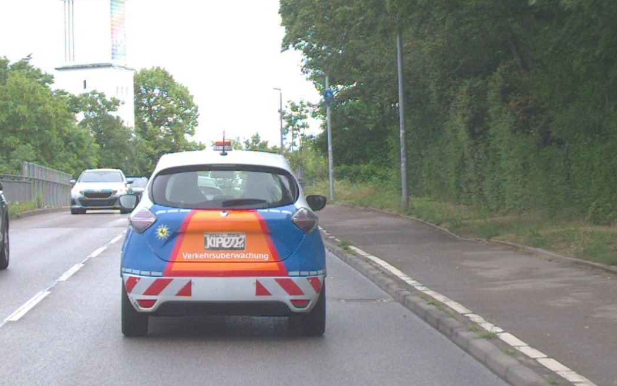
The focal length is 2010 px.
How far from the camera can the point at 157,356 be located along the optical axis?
15.2 m

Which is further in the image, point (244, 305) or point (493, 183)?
point (493, 183)

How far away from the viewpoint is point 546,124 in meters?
40.0

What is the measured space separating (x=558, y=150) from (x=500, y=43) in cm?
1113

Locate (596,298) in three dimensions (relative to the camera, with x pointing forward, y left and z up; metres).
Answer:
(19.03, -2.71, -0.98)

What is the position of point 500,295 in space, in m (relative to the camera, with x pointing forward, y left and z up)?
(19.61, -1.86, -0.99)

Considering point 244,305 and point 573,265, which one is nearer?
point 244,305

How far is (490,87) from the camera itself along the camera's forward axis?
145ft

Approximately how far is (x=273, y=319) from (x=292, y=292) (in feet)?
0.85

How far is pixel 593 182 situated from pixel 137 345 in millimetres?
19978

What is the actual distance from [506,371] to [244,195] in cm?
281

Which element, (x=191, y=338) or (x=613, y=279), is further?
(x=613, y=279)

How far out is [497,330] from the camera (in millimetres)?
15971

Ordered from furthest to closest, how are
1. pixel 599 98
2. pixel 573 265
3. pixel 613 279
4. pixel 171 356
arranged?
pixel 599 98
pixel 573 265
pixel 613 279
pixel 171 356

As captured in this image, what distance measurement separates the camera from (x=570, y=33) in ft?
127

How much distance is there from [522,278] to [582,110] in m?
14.4

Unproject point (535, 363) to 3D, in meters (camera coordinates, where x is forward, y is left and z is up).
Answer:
(13.58, -1.52, -1.14)

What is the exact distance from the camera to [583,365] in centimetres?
1336

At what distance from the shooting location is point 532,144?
134 ft

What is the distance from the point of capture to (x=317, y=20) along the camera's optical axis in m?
60.8

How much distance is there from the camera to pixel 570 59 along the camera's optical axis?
38806 millimetres

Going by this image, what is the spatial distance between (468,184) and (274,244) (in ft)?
118

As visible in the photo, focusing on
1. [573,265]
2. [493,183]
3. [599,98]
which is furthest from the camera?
[493,183]
